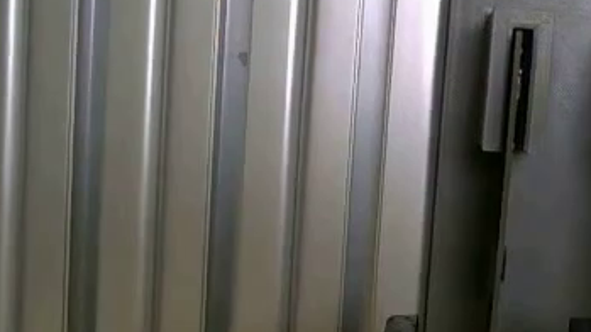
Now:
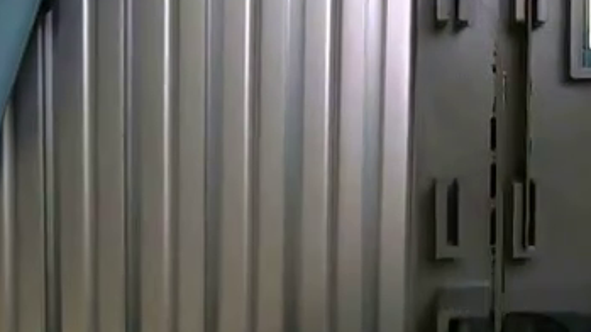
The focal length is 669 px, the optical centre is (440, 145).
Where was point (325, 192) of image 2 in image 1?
out of view
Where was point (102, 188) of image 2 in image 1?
out of view
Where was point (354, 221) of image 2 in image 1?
out of view
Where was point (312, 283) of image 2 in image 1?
out of view
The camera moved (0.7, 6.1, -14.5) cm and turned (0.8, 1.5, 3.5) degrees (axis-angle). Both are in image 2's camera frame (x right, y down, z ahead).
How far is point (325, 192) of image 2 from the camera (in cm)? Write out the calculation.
In image 1: out of view, so can't triangulate
Depth by eye ≈ 33.6 cm
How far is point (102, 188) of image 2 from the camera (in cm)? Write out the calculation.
In image 1: out of view, so can't triangulate
Depth by eye ≈ 33.0 cm
